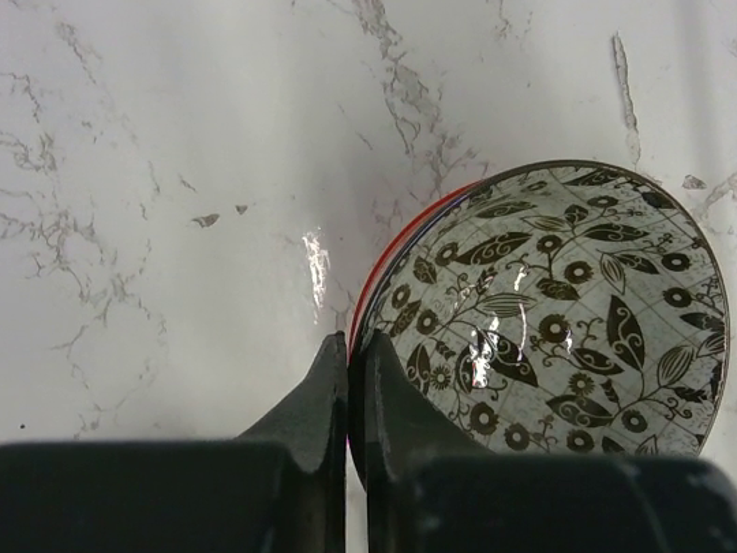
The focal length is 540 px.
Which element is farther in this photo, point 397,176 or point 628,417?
point 397,176

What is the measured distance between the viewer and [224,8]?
203 millimetres

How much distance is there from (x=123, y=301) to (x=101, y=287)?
1.1 centimetres

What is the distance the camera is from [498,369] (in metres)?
0.18

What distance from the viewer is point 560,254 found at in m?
0.17

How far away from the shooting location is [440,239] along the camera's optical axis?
156mm

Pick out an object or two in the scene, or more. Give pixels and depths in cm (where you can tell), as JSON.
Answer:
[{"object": "brown-patterned bowl", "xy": [556, 310], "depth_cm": 17.8}, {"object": "red-rimmed bowl", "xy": [386, 262]}]

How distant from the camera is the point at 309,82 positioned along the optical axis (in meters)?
0.21

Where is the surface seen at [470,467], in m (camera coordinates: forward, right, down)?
(0.033, 0.006, 0.012)

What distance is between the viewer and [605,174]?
144 millimetres

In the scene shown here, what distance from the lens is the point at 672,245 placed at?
6.12 inches

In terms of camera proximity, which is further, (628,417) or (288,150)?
(288,150)

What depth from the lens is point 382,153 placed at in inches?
8.29

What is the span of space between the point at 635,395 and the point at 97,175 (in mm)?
214

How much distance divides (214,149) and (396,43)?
0.08 metres

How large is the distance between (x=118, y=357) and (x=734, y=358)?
0.852ft

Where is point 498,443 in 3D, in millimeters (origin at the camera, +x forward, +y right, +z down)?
(179, 44, 56)

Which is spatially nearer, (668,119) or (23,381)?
(668,119)
